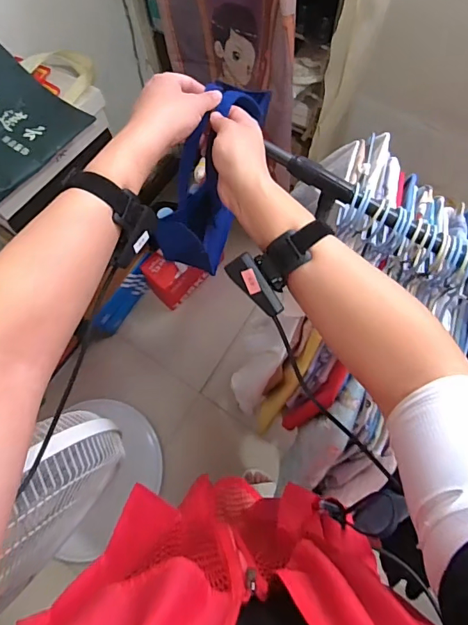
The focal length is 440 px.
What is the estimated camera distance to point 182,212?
0.672 meters

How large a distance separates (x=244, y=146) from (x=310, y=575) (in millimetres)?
363

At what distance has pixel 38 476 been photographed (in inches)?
20.69

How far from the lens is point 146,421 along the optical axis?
1592 mm

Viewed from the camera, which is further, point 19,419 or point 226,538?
point 226,538

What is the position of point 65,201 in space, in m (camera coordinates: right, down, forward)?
(-0.145, -0.100, 0.371)

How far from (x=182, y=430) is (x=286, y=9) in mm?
1362

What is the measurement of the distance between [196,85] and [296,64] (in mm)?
753

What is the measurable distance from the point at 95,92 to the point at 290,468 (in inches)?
33.92

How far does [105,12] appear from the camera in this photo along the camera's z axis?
106.1 centimetres

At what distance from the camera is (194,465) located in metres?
1.619

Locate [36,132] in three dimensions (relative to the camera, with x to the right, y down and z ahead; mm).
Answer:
(-409, -382, 866)

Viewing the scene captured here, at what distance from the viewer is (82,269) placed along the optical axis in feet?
1.234

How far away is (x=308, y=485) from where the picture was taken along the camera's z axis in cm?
72.9

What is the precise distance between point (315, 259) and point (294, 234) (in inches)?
1.24

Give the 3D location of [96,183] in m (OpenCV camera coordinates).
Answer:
(-0.125, -0.122, 0.388)

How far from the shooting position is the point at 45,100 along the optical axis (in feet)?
2.931

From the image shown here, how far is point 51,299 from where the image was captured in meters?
0.351

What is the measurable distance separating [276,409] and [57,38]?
3.280 feet
